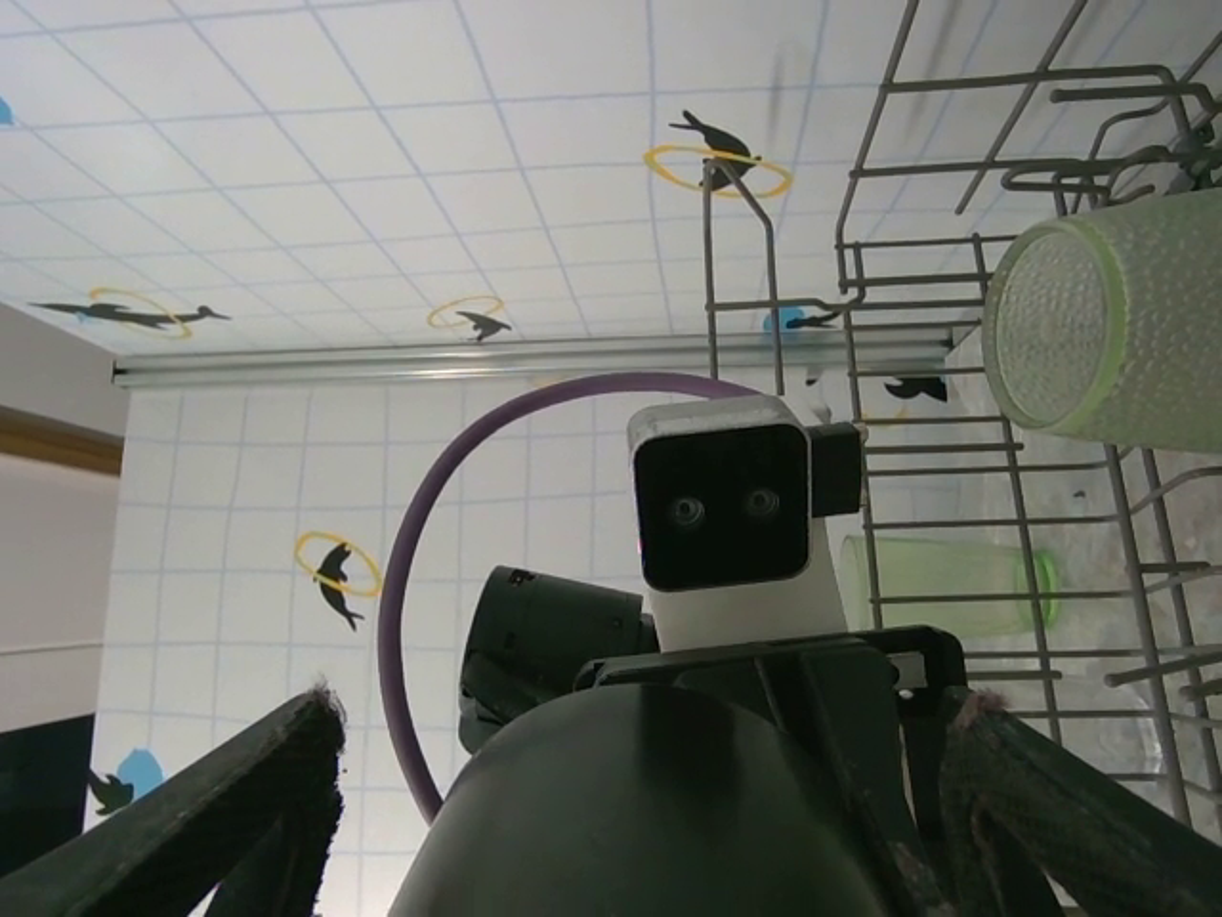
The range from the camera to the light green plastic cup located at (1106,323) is 6.9 inches.
